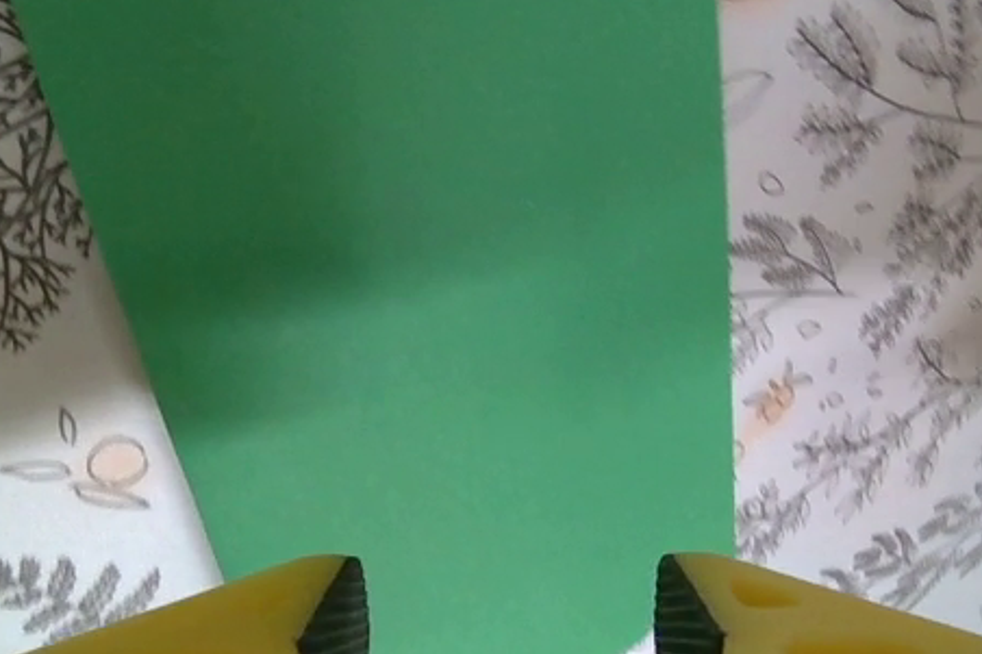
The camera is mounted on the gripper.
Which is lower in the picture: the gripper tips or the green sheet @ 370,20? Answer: The gripper tips
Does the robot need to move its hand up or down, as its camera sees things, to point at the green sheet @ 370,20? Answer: Up
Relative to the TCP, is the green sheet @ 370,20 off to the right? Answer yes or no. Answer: No
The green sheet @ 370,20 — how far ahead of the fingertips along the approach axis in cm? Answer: 4.5 cm
